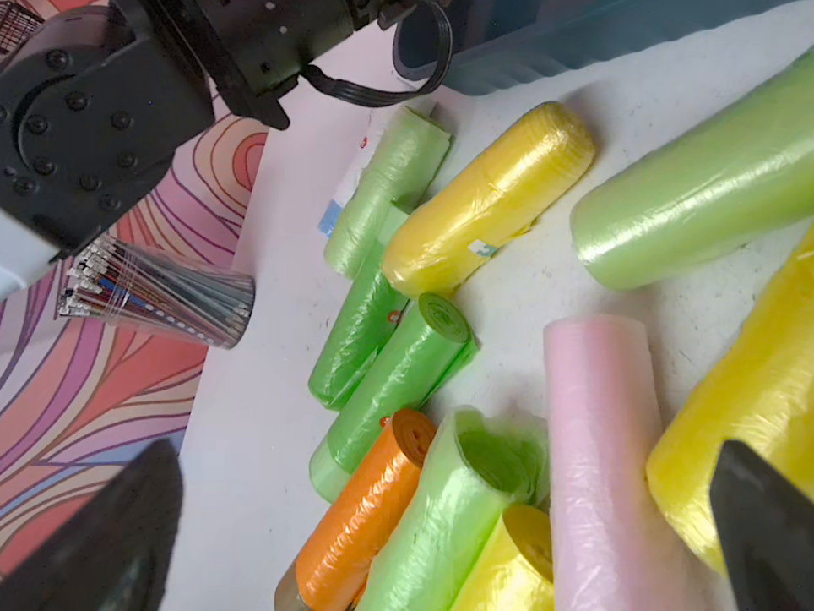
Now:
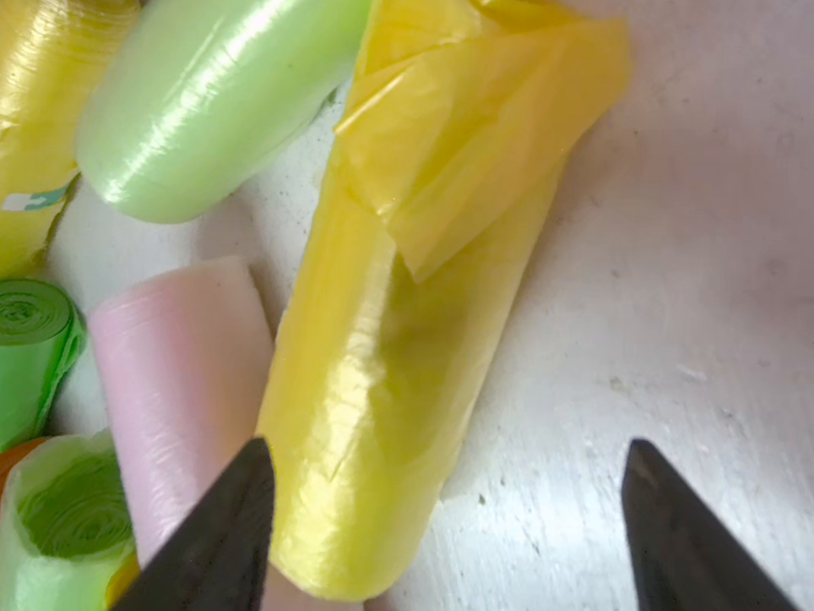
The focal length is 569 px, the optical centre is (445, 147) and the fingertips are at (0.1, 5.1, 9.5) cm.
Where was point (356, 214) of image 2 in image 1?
[806, 306]
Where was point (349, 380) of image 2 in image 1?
[775, 407]
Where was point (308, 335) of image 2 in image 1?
[744, 372]
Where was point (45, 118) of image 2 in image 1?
[519, 200]
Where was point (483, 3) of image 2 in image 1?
out of view
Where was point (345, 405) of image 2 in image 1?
[770, 422]
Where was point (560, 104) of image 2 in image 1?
out of view
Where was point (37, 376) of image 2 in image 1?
[440, 366]
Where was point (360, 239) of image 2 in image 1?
[806, 321]
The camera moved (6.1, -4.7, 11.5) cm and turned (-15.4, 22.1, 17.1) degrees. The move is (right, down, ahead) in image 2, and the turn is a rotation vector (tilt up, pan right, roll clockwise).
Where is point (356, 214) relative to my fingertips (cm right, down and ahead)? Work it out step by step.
Same point in image 1: (806, 306)
Lens distortion: small
With the camera's turn undone = (806, 306) rotated by (15.4, -22.1, -17.1) degrees = (551, 73)
Parallax in x = 551 - 356 = 195 px
Pixels from centre = 551 - 445 = 106 px
Depth = (focal length * move right - pixels from centre * move ahead) / parallax = (569 * 6.1 - 106 * 11.5) / 195 = (3470.9 - 1219) / 195 = 2251.9 / 195 = 11.5 cm
Right of the camera = (x - centre x) * depth / focal length = (356 - 445) * 11.5 / 569 = -1.8 cm
Down from the camera = (y - centre y) * depth / focal length = (214 - 147) * 11.5 / 569 = 1.4 cm
From the fingertips = (right, down, depth) - fingertips = (-1.8, 1.4, 11.5) - (0.1, 5.1, 9.5) = (-1.9, -3.7, 2.0) cm
Between the fingers? no
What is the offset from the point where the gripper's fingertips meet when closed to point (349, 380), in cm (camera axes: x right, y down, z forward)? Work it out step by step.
Same point in image 1: (775, 407)
Lens distortion: small
With the camera's turn undone = (775, 407) rotated by (15.4, -22.1, -17.1) degrees = (544, 160)
Parallax in y = 160 - 380 = -220 px
Pixels from centre = 160 - 147 = 13 px
Depth = (focal length * move down - pixels from centre * move ahead) / parallax = (569 * (-4.7) - 13 * 11.5) / (-220) = (-2674.3 - 149.5) / (-220) = -2823.8 / (-220) = 12.8 cm
Right of the camera ~ -2.2 cm
Down from the camera ~ 4.9 cm
From the fingertips = (right, down, depth) - fingertips = (-2.2, 4.9, 12.8) - (0.1, 5.1, 9.5) = (-2.3, -0.2, 3.3) cm
Between the fingers? no
